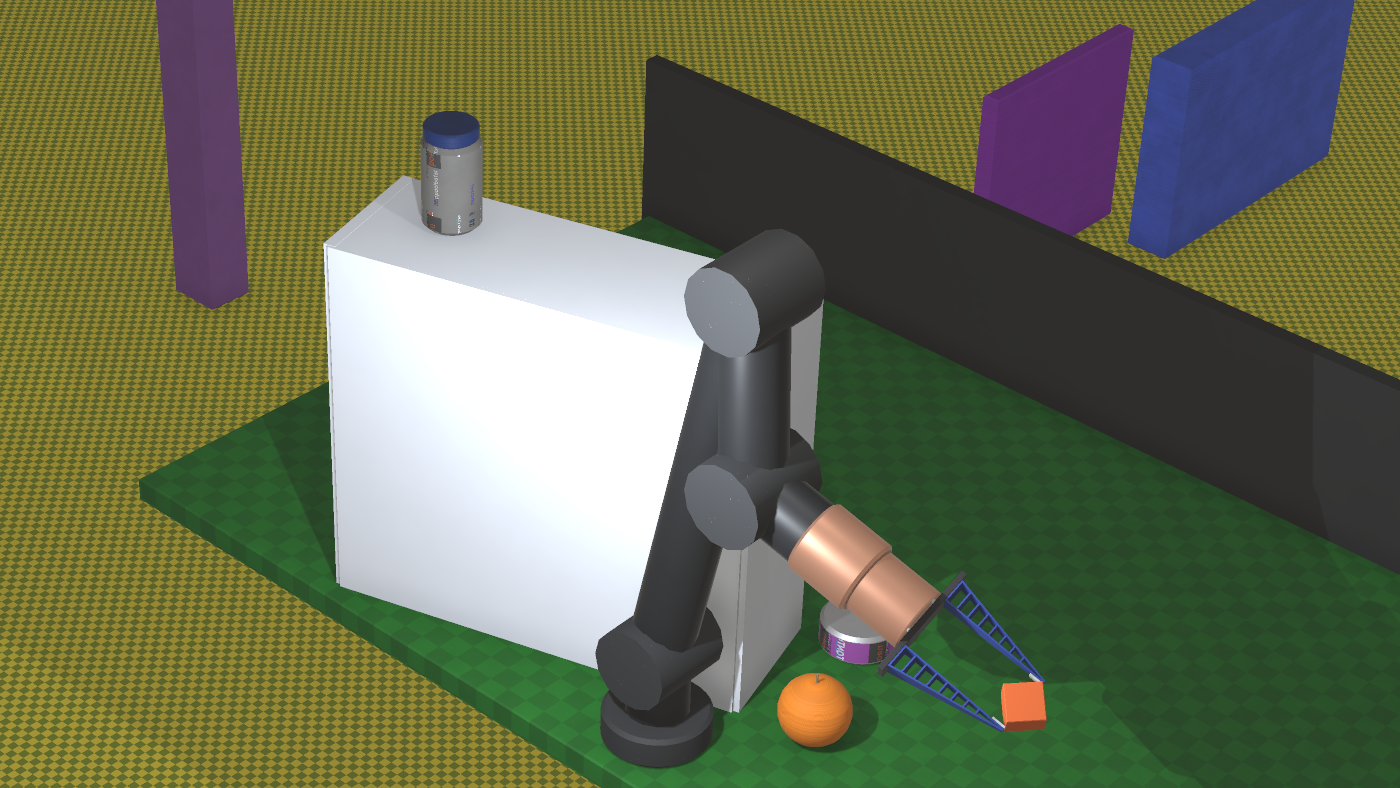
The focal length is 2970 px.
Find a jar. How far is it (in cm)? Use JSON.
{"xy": [451, 173], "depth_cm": 289.9}
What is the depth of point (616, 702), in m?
2.942
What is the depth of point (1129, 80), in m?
6.169
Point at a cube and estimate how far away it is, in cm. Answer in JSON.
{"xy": [1023, 706], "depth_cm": 258.2}
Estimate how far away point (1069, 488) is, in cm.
334.5
